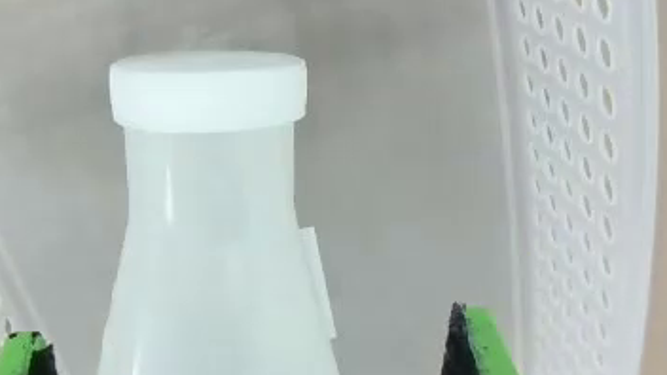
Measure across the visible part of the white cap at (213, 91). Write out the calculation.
Actual size ≈ 4.9 cm
Opposite edges: (110, 91), (306, 91)
Size in the image = 306 - 110 = 196 px
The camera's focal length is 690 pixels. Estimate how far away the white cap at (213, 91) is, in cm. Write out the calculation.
Depth = focal length × actual size / size in the image = 690 × 4.9 / 196 = 17.3 cm
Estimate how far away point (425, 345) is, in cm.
26.1
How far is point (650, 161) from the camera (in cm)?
14.3
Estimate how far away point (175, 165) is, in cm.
16.9
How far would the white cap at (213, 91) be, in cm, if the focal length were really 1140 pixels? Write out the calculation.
Depth = focal length × actual size / size in the image = 1140 × 4.9 / 196 = 28.5 cm
